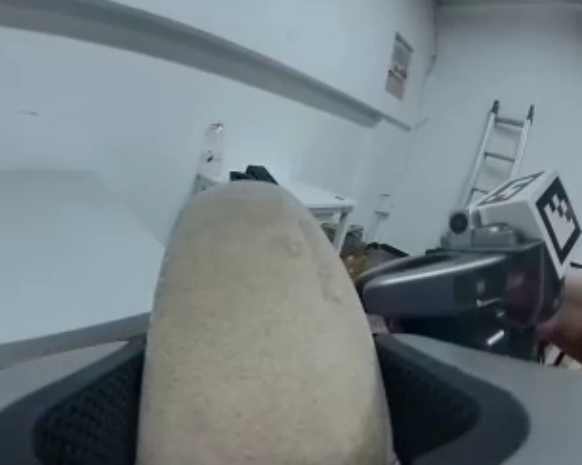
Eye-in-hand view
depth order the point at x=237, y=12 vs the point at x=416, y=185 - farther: point at x=416, y=185
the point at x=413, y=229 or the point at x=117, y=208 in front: point at x=117, y=208
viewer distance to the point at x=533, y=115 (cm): 211
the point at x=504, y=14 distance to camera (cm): 208
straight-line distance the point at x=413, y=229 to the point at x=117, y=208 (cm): 292
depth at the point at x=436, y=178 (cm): 283
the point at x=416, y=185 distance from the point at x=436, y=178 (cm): 22
